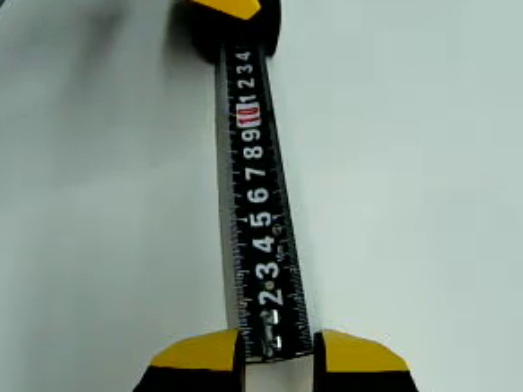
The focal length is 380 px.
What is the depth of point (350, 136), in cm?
17.9
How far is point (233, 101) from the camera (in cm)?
16.5
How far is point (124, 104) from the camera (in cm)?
19.1
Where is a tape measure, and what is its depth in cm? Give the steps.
Pixel: (262, 256)
Edges: (221, 207), (287, 196)
Size in pixels = sqrt((287 - 221)^2 + (207 - 196)^2) = 67 px
Actual size: about 2.4 cm
Distance = focal length * actual size / size in pixels = 380 * 2.4 / 67 = 13.6 cm
